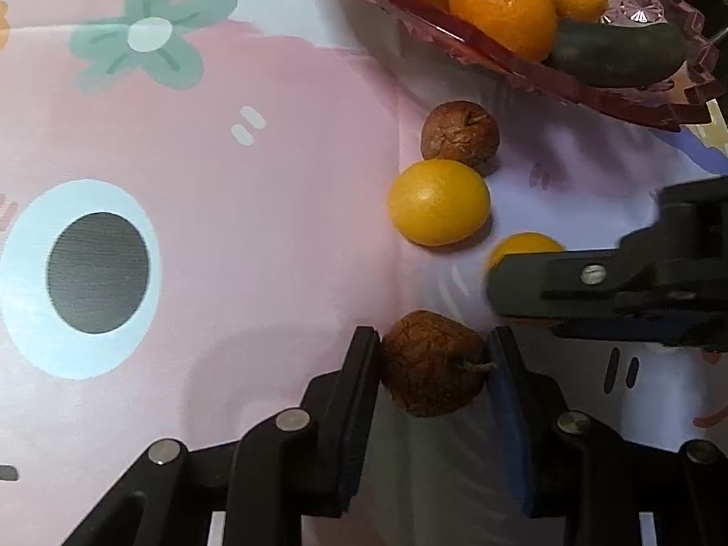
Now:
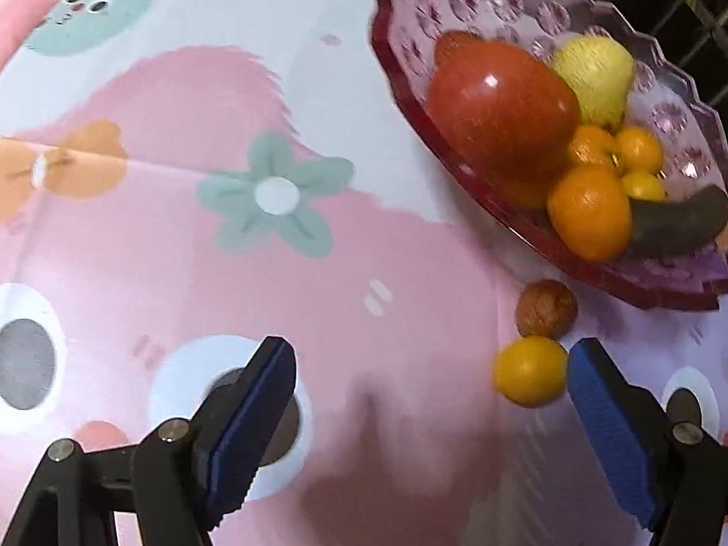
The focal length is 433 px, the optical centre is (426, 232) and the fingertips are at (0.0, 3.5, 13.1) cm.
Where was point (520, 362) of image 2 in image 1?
[418, 188]
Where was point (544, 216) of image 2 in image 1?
[443, 10]
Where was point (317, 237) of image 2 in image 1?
[185, 68]
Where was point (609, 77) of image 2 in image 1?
out of view
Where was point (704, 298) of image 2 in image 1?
[659, 114]
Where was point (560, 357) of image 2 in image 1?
[476, 188]
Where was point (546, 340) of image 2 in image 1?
[455, 163]
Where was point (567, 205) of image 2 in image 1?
out of view
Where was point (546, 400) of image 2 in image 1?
[460, 243]
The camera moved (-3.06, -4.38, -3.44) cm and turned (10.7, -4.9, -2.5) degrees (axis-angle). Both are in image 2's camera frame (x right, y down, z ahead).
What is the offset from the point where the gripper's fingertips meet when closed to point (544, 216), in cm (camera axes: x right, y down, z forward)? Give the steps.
Same point in image 1: (443, 10)
Lens distortion: too large to triangulate
Estimated depth ≈ 19.1 cm
Right of the camera = (x − centre x) × depth ÷ focal length = (544 − 426) × 19.1 ÷ 433 = 5.2 cm
Down from the camera = (y − centre y) × depth ÷ focal length = (216 − 232) × 19.1 ÷ 433 = -0.7 cm
Offset = (right, down, depth) − fingertips = (5.2, -0.7, 19.1) − (0.0, 3.5, 13.1) = (5.2, -4.2, 6.0) cm
If I closed now, would that point be between the fingertips? no
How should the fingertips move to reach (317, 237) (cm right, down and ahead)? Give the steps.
Same point in image 1: (185, 68)
Lens distortion: too large to triangulate
Estimated depth ≈ 19.9 cm
Right of the camera = (x − centre x) × depth ÷ focal length = (317 − 426) × 19.9 ÷ 433 = -5.0 cm
Down from the camera = (y − centre y) × depth ÷ focal length = (237 − 232) × 19.9 ÷ 433 = 0.2 cm
Offset = (right, down, depth) − fingertips = (-5.0, 0.2, 19.9) − (0.0, 3.5, 13.1) = (-5.0, -3.3, 6.8) cm
If I closed now, would that point be between the fingertips? no
